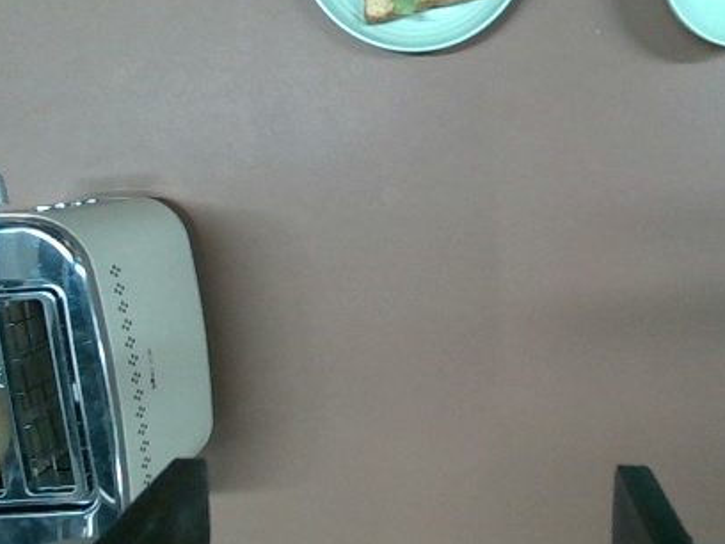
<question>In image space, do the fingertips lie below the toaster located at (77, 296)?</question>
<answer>Yes.</answer>
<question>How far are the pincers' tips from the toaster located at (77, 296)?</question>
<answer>15.0 in.</answer>
